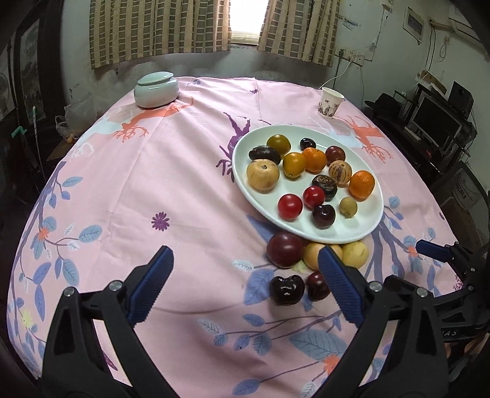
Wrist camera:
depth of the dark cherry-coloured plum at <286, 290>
Roughly 0.163 meters from the viewpoint.

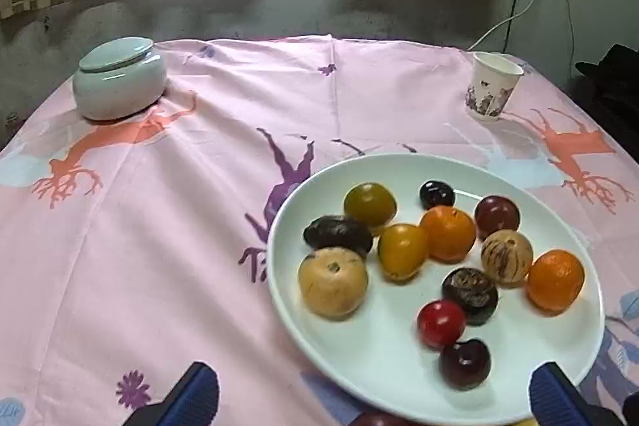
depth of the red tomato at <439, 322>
Roughly 0.247 meters from the viewpoint.

